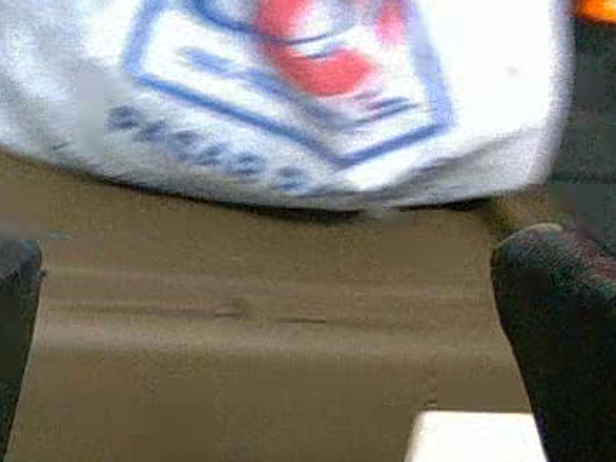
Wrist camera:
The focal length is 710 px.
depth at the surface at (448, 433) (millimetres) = 300
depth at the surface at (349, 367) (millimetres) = 278
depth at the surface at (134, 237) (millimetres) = 308
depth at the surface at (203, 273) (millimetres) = 301
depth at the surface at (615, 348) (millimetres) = 78
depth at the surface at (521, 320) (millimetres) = 100
